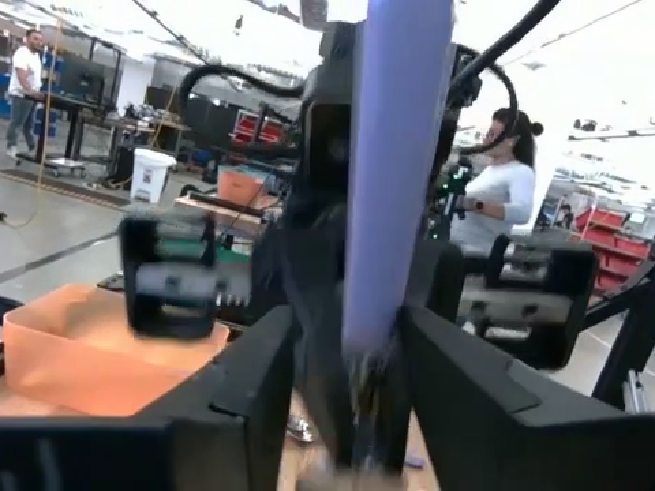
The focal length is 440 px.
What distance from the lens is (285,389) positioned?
87 mm

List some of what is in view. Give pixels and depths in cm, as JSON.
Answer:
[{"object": "lavender handle", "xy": [380, 328], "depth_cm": 10.6}]

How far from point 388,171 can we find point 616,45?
482.9cm

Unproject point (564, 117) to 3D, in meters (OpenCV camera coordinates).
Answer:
(2.306, -1.244, 4.386)

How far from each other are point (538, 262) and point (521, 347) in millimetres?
37

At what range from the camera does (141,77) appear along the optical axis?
484.6 centimetres

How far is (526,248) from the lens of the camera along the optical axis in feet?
0.59

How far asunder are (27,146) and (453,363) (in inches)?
239.36

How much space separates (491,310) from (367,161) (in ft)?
0.40

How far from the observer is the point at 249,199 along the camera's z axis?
175.0cm

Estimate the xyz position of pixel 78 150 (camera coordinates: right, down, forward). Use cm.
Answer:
(-293.3, -111.6, 508.0)

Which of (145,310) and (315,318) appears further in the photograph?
(145,310)

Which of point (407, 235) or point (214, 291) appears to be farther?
point (214, 291)

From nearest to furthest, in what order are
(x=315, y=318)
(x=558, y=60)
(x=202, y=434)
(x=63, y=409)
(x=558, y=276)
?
(x=202, y=434) < (x=315, y=318) < (x=558, y=276) < (x=63, y=409) < (x=558, y=60)

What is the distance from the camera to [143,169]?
4795 mm

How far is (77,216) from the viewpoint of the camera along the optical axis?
3.93 meters

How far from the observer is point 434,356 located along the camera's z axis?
8.4 cm

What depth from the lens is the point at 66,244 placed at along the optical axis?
10.520ft
